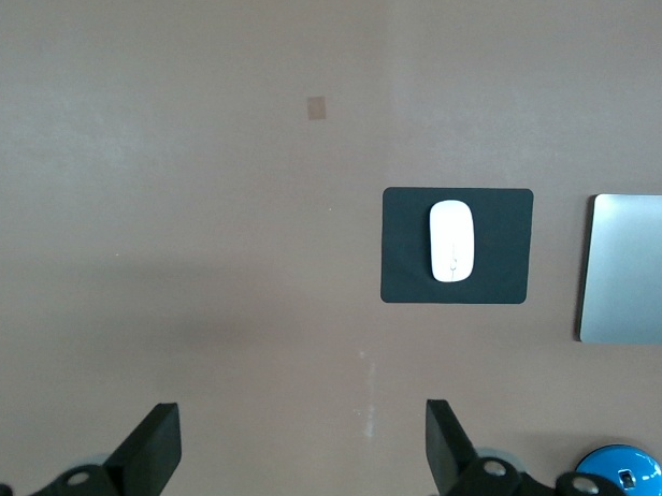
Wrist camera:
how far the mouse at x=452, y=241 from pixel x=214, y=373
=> 15.4 inches
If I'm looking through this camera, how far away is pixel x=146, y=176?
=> 22.5 inches
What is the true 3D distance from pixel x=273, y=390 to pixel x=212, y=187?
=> 12.1 inches
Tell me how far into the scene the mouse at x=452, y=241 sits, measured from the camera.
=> 22.1 inches
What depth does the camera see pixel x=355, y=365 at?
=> 23.9 inches
